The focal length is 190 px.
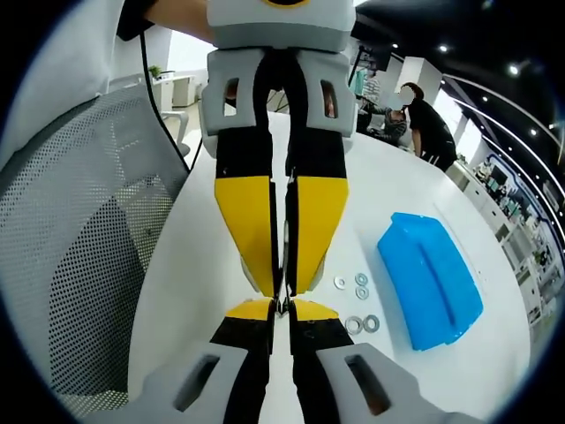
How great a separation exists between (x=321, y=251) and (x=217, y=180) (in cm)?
4.6

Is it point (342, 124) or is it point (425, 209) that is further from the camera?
point (425, 209)

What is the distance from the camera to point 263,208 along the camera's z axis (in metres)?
0.065

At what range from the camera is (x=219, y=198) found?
0.209ft

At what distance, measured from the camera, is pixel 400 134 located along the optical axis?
1704 millimetres

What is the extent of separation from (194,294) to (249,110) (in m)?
0.142

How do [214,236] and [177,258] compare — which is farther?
[214,236]

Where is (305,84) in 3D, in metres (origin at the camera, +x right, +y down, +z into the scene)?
(0.010, -0.064, 0.074)

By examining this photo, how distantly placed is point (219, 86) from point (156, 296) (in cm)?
16.1

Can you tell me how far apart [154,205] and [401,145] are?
2407 mm

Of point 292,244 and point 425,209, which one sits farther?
point 425,209

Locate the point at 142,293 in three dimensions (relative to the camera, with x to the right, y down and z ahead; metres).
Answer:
(-0.123, 0.068, 0.117)

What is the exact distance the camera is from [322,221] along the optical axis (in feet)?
0.222

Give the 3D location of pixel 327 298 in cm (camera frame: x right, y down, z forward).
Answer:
(4.1, 7.8, 16.0)

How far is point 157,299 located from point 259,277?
0.401 feet

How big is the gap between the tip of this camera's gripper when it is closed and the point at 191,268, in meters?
0.093

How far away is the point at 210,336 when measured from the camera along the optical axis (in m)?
0.113

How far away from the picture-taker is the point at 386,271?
195mm

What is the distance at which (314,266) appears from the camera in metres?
0.068

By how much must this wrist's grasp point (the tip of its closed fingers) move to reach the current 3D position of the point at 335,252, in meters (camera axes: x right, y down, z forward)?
(0.055, -0.020, 0.078)

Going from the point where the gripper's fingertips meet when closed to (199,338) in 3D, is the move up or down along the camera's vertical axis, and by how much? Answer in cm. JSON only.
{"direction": "down", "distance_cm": 3.2}

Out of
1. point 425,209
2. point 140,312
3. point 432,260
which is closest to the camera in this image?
point 140,312

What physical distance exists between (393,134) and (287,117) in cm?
177.7

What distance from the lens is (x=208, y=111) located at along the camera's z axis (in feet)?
0.222

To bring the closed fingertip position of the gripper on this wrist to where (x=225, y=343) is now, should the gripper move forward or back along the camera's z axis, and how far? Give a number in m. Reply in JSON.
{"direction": "back", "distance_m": 0.068}

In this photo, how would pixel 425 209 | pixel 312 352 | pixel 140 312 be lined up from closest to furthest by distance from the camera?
pixel 312 352
pixel 140 312
pixel 425 209

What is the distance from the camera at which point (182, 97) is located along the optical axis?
112.05 inches
